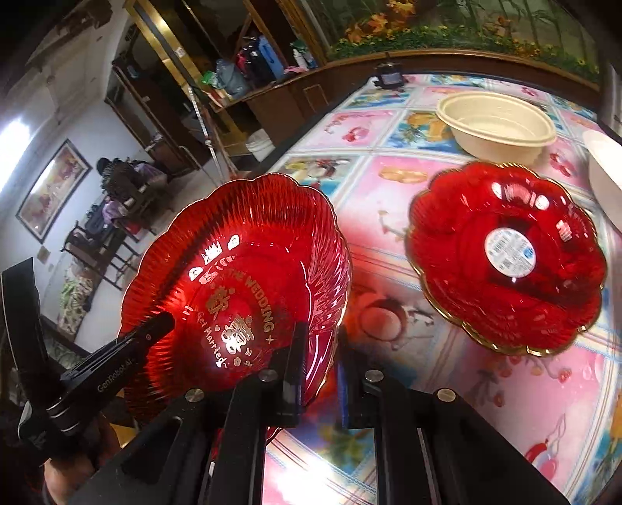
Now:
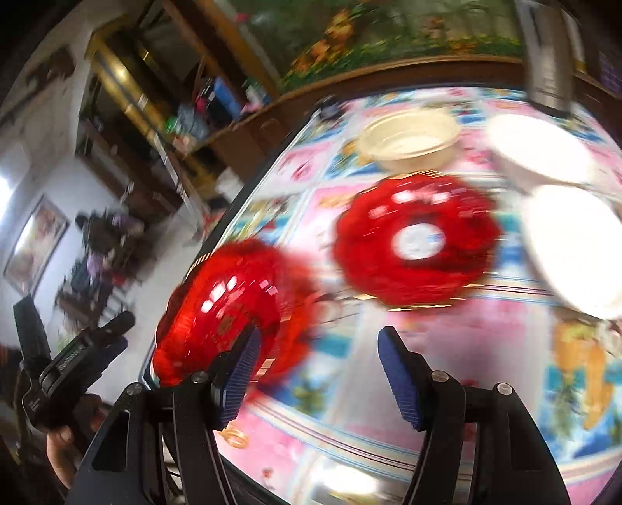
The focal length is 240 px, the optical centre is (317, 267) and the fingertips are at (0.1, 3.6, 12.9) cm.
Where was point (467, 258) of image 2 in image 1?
[562, 289]
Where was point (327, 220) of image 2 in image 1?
[392, 195]
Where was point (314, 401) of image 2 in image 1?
[349, 449]
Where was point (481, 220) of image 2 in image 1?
[584, 246]
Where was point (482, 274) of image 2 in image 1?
[587, 319]
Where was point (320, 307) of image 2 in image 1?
[377, 316]
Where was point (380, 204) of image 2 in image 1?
[470, 190]
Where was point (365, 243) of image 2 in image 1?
[447, 235]
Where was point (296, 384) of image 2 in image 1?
[328, 421]
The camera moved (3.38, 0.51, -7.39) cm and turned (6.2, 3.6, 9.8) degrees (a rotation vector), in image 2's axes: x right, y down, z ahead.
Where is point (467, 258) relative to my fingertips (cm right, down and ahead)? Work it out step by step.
Match in image 1: (562, 289)
Lens distortion: too large to triangulate
Depth ≈ 18.4 cm
Right of the camera ≈ 13.4 cm
Down from the camera ≈ -0.8 cm
From the fingertips = (right, down, depth) - fingertips = (13.4, -0.8, 18.4) - (0.1, 3.6, 12.9) = (13.3, -4.4, 5.5) cm
If I closed now, would that point be between the fingertips? no
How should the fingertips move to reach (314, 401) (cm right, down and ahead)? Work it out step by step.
Match in image 1: (349, 449)
Lens distortion: too large to triangulate
Depth ≈ 17.5 cm
Right of the camera ≈ -0.3 cm
Down from the camera ≈ 11.0 cm
From the fingertips = (right, down, depth) - fingertips = (-0.3, 11.0, 17.5) - (0.1, 3.6, 12.9) = (-0.4, 7.4, 4.6) cm
If I closed now, would that point be between the fingertips? no
